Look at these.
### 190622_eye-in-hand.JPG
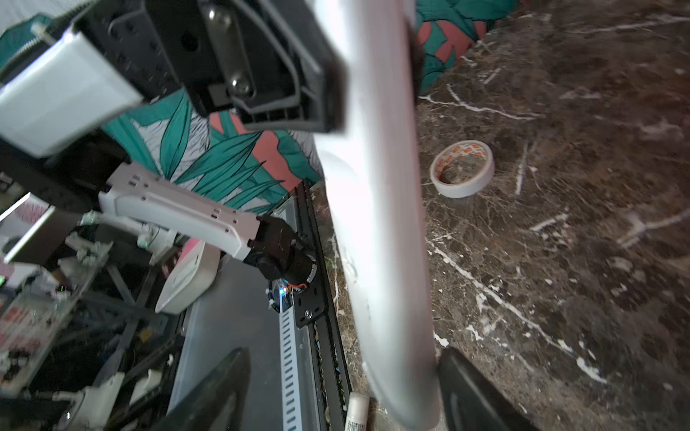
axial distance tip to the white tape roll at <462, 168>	34 cm.
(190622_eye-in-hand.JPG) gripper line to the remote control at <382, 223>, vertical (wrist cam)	Up: 6 cm.
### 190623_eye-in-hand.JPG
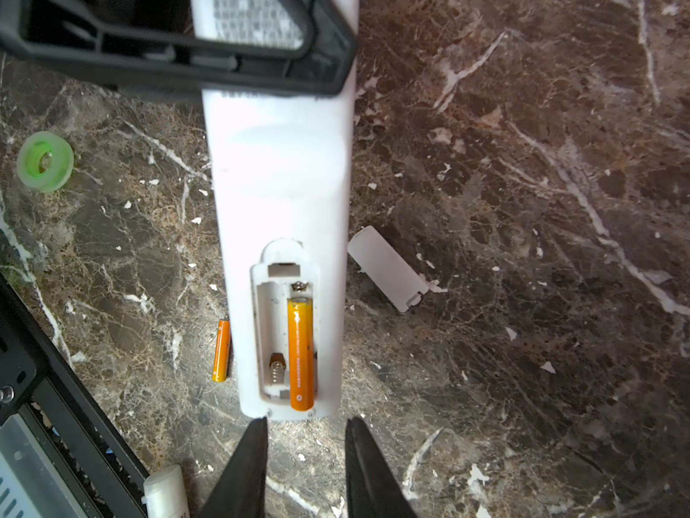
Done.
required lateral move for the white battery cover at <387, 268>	Right.
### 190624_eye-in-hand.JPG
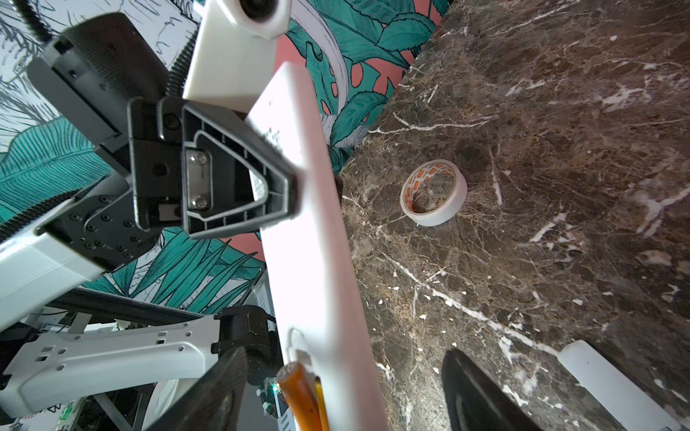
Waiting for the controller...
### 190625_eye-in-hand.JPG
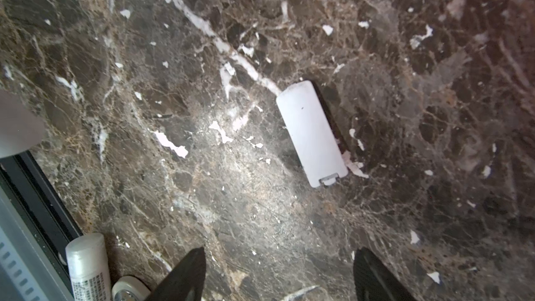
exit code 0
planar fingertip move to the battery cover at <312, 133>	Right: 2 cm, up: 3 cm.
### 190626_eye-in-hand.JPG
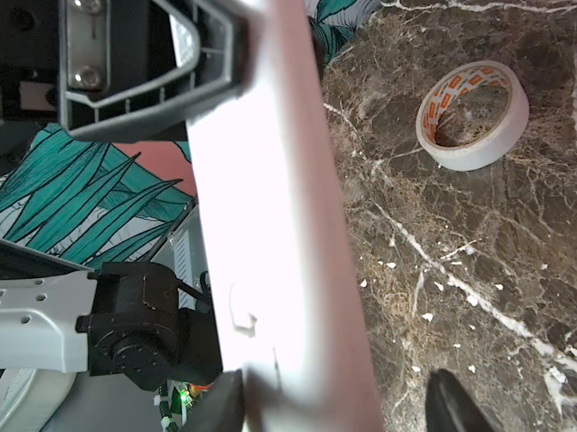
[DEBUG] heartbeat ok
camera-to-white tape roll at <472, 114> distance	34 cm.
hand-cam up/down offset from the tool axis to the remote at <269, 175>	Up: 5 cm.
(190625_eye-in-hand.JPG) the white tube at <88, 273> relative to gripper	Left: 16 cm, down: 9 cm, forward: 5 cm.
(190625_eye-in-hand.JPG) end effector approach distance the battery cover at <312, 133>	6 cm.
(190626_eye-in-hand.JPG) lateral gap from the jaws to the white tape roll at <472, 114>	Right: 13 cm.
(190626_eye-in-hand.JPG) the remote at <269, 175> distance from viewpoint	9 cm.
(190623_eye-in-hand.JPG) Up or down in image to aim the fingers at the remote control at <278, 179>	Up.
